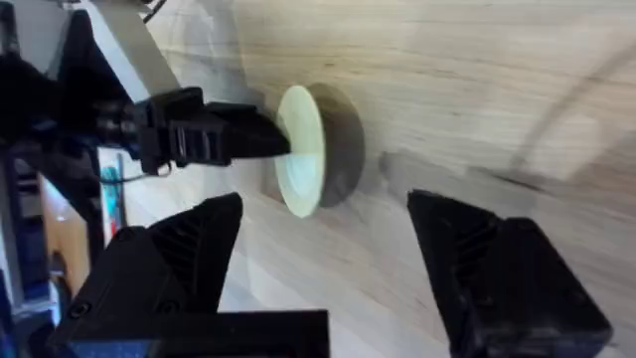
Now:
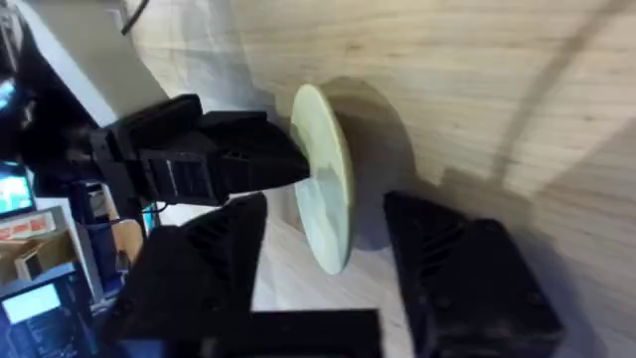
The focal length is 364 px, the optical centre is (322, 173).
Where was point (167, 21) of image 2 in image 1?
[167, 27]
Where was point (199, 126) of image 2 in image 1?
[207, 110]
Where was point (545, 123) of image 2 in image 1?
[440, 117]
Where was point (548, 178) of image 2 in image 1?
[441, 148]
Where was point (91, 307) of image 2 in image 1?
[13, 313]
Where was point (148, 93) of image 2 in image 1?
[169, 81]
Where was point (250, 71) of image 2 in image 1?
[246, 74]
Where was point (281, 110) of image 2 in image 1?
[269, 105]
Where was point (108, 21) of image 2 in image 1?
[141, 23]
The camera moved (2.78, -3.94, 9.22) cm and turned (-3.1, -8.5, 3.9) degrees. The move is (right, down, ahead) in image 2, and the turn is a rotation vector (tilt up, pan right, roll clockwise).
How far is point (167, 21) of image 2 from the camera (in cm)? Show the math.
In image 1: (167, 27)
Lens distortion: small
With the camera's turn undone = (167, 27) rotated by (3.1, 8.5, -3.9) degrees = (215, 21)
Parallax in x = 215 - 167 = 48 px
Pixels from centre = 215 - 322 = -107 px
Depth = (focal length · move right - pixels from centre · move ahead) / parallax = (364 · 2.78 - (-107) · 9.22) / 48 = (1011.92 - (-986.54)) / 48 = 1998.46 / 48 = 41.6 cm
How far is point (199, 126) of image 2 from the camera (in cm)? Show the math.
In image 1: (207, 110)
Lens distortion: small
With the camera's turn undone = (207, 110) rotated by (3.1, 8.5, -3.9) degrees = (259, 98)
Parallax in x = 259 - 199 = 60 px
Pixels from centre = 259 - 322 = -63 px
Depth = (focal length · move right - pixels from centre · move ahead) / parallax = (364 · 2.78 - (-63) · 9.22) / 60 = (1011.92 - (-580.86)) / 60 = 1592.78 / 60 = 26.5 cm
